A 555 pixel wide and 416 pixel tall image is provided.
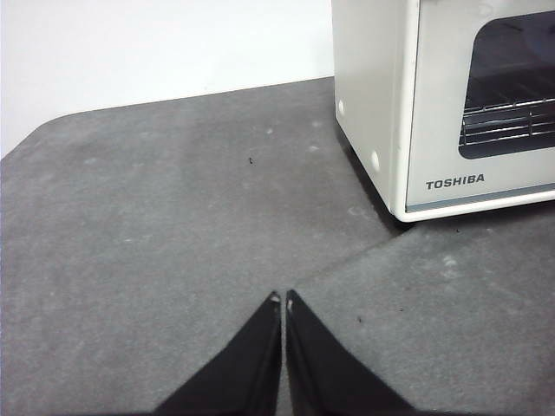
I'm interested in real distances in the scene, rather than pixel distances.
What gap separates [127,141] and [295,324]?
20.14 inches

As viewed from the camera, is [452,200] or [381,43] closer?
[381,43]

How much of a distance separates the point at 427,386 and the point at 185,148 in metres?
0.393

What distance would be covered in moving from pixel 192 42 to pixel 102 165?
25.9 cm

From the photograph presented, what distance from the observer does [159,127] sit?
1.877ft

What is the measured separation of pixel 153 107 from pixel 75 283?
0.406 meters

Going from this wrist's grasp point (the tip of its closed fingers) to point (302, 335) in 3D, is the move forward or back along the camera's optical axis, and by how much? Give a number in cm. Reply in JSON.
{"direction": "back", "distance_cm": 4.4}

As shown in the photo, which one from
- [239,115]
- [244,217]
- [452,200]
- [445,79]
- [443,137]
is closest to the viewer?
[445,79]

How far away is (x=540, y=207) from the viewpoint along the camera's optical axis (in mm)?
325

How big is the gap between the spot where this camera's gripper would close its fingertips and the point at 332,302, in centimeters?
14.3

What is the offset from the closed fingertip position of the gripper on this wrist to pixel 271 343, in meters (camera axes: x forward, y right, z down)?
(-0.046, -0.003, 0.003)

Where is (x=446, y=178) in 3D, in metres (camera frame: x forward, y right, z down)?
(0.276, 0.113, -0.021)

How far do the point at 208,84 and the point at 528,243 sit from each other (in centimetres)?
53.4

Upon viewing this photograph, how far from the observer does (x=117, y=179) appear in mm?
451

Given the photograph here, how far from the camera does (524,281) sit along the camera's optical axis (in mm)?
264

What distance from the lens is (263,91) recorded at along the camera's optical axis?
65.3 centimetres

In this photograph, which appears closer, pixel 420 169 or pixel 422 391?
pixel 422 391

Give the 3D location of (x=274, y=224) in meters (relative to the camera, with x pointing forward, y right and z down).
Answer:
(0.348, -0.008, 0.014)

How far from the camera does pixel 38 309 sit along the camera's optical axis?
0.961 ft

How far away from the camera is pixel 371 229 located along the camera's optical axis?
0.327m

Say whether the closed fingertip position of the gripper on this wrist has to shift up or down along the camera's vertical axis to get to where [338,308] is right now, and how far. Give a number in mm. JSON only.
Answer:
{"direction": "down", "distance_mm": 39}

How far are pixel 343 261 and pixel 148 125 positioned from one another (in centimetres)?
41.0

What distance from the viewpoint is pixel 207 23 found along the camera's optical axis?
60.7cm

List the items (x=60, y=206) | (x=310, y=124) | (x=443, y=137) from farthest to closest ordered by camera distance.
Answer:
(x=310, y=124), (x=60, y=206), (x=443, y=137)

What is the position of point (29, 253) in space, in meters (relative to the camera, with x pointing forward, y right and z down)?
(0.352, -0.227, 0.040)

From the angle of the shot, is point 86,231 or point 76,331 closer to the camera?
point 76,331

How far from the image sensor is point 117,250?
0.341 m
